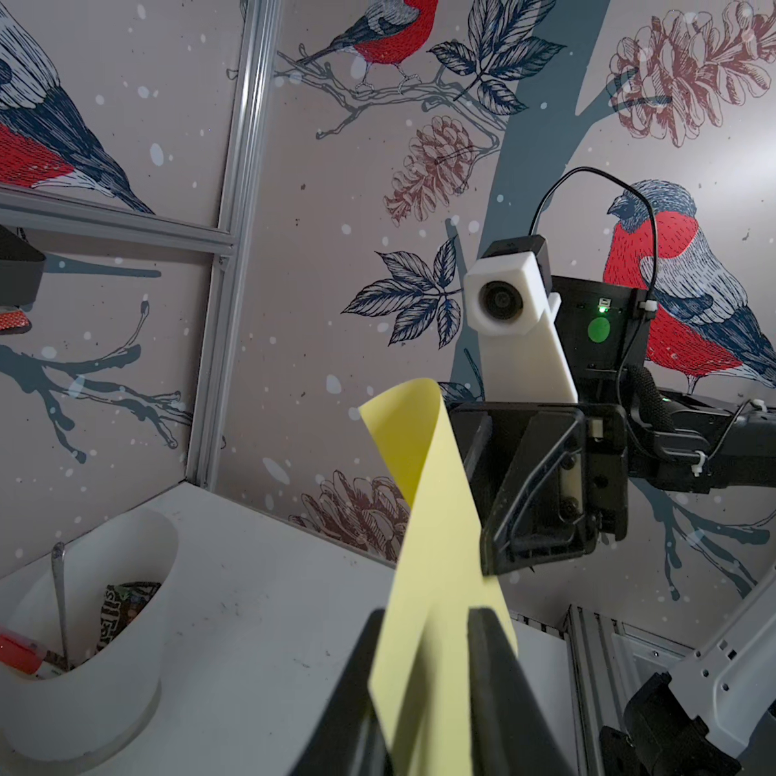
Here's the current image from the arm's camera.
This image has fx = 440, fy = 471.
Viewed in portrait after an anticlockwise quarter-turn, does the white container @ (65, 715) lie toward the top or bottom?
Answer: bottom
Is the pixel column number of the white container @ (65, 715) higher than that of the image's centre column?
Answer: no
